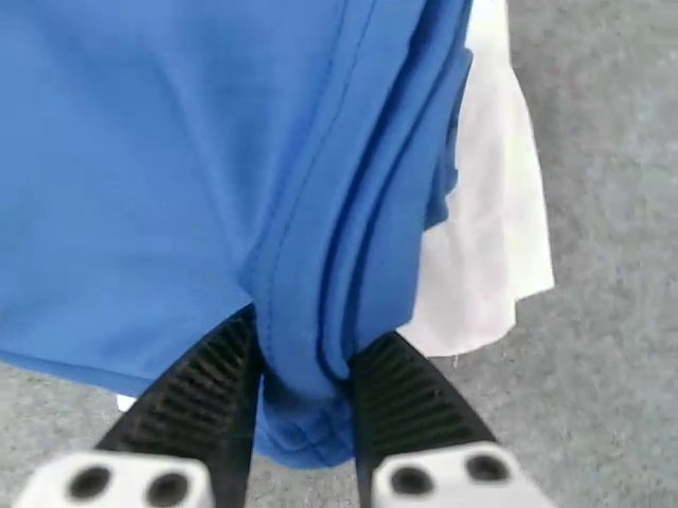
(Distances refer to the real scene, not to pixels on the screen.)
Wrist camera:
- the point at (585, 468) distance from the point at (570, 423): 30 millimeters
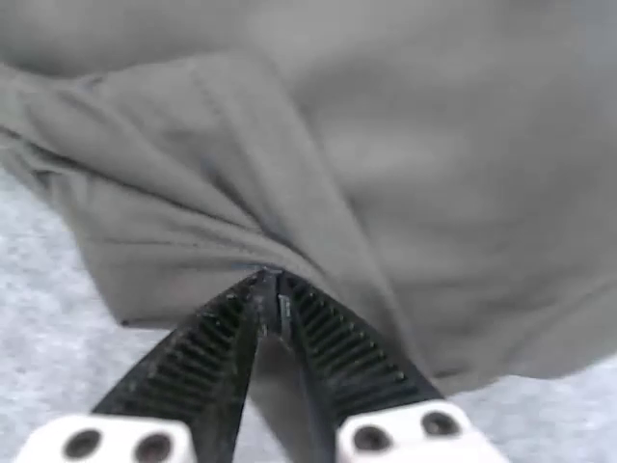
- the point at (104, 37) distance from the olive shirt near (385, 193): 82 millimeters
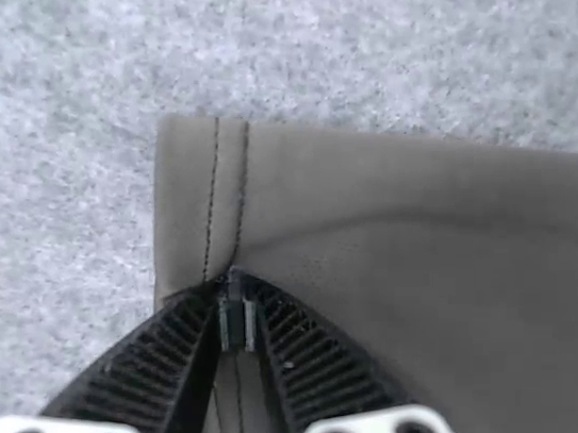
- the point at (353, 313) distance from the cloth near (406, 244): 22 millimeters
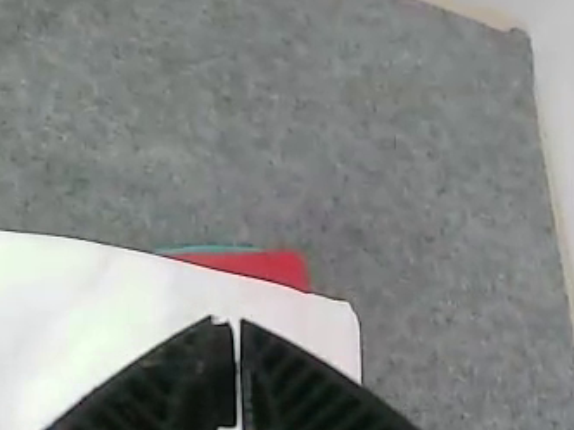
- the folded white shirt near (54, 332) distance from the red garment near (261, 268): 99 millimeters
